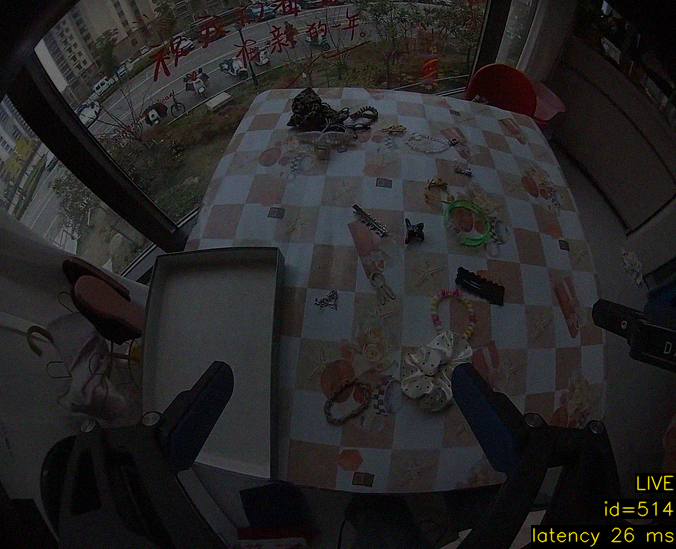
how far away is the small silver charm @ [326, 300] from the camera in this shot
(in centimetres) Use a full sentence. In camera coordinates, the small silver charm @ [326, 300] has a depth of 34.0 centimeters.
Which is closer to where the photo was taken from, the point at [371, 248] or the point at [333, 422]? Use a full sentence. Of the point at [371, 248] and the point at [333, 422], the shallower in depth is the point at [333, 422].
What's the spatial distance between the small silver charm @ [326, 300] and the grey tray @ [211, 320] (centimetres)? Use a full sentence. A string stretched from the small silver charm @ [326, 300] to the grey tray @ [211, 320] would measure 16.6 centimeters.
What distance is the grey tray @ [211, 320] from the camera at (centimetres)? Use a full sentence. The camera is separated from the grey tray @ [211, 320] by 33.2 centimeters.
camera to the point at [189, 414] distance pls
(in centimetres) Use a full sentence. The point at [189, 414] lies at roughly 7.1 centimeters from the camera.
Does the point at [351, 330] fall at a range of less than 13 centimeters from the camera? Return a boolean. false
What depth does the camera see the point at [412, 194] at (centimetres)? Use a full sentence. Measured from the camera, the point at [412, 194] is 38.7 centimeters away.
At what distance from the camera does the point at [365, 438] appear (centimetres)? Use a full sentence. In this image, the depth of the point at [365, 438] is roughly 28.2 centimeters.
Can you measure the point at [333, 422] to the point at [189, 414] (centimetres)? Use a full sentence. From the point at [333, 422] to the point at [189, 414] it is 25.5 centimeters.
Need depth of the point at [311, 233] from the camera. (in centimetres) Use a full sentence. The camera sees the point at [311, 233] at a depth of 37.3 centimeters.
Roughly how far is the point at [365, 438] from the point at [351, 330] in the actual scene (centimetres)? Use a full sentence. Between the point at [365, 438] and the point at [351, 330], the distance is 13.9 centimeters.
